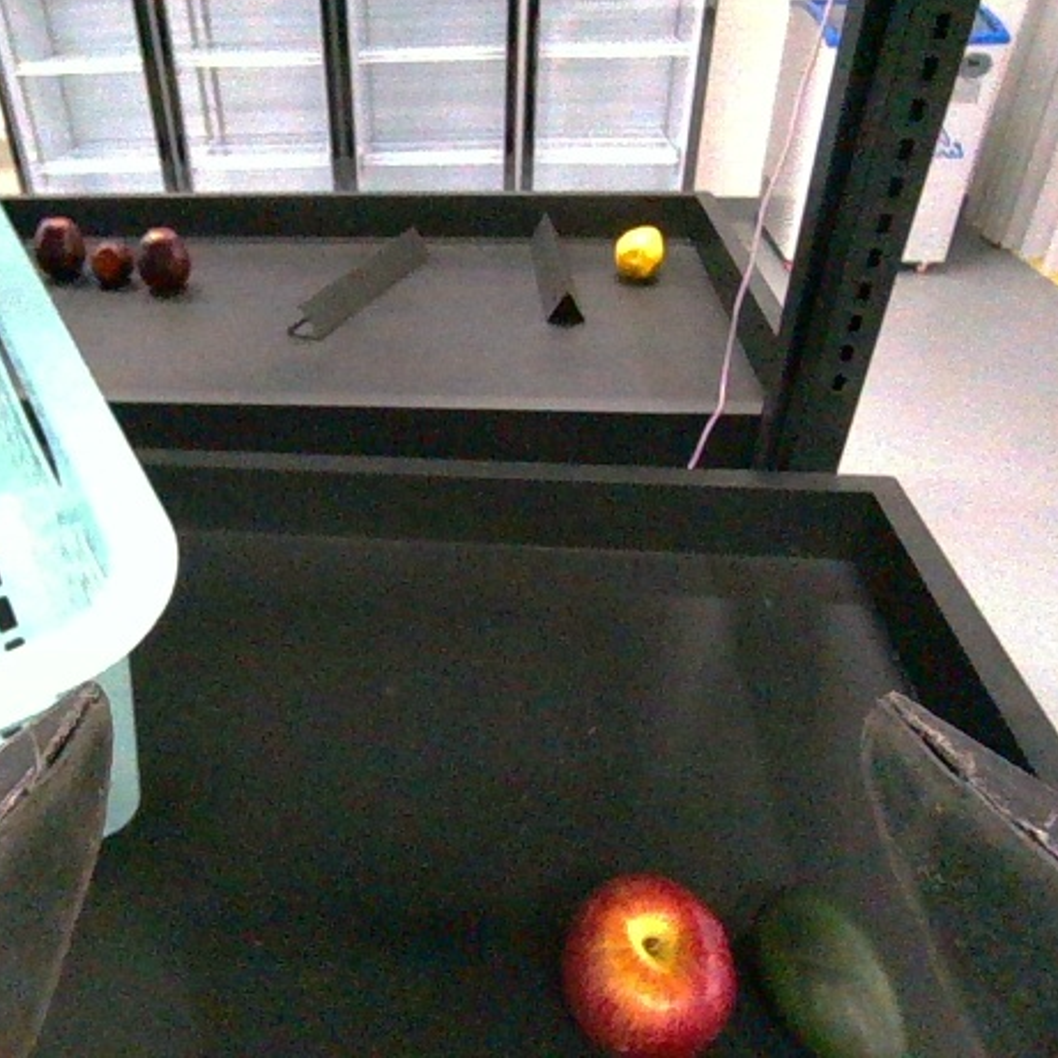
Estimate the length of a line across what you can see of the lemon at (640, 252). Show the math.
Physical size ≈ 8.0 cm
Endpoints: (640, 226), (640, 284)
Size in pixels = 284 - 226 = 58 px
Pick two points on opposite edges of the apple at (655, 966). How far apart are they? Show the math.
Physical size ≈ 7.8 cm
Endpoints: (564, 966), (732, 966)
Size in pixels = 732 - 564 = 168 px
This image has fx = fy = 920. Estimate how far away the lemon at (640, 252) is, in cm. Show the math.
Depth = focal length * physical size / size in pixels = 920 * 8.0 / 58 = 126.9 cm
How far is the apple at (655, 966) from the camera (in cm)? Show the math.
Depth = focal length * physical size / size in pixels = 920 * 7.8 / 168 = 42.7 cm
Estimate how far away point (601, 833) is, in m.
0.55
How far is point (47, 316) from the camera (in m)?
0.29
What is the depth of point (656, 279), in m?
1.29
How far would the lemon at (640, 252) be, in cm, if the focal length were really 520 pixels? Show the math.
Depth = focal length * physical size / size in pixels = 520 * 8.0 / 58 = 71.7 cm
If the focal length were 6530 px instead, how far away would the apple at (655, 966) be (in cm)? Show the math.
Depth = focal length * physical size / size in pixels = 6530 * 7.8 / 168 = 303.2 cm
